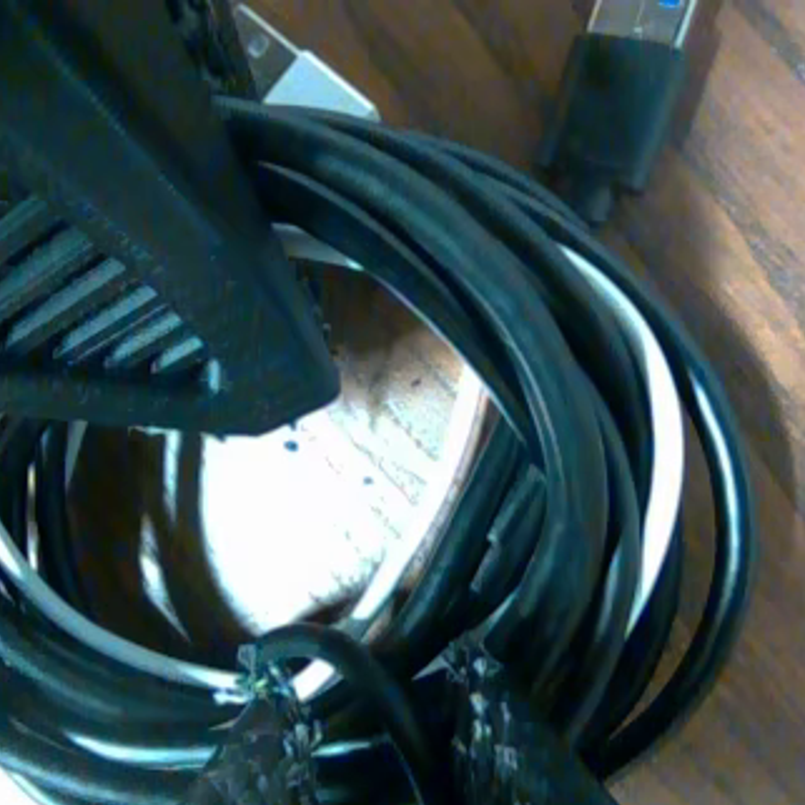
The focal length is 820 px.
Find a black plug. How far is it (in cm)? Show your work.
Location: (623, 78)
Edge pixels: (559, 86), (670, 119)
Size in pixels = sqrt((670 - 559)**2 + (119 - 86)**2) = 116 px
True size ~ 1.5 cm
Depth = focal length * true size / size in pixels = 820 * 1.5 / 116 = 10.6 cm
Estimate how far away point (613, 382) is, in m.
0.090
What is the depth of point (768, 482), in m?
0.106
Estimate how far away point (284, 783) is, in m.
0.080
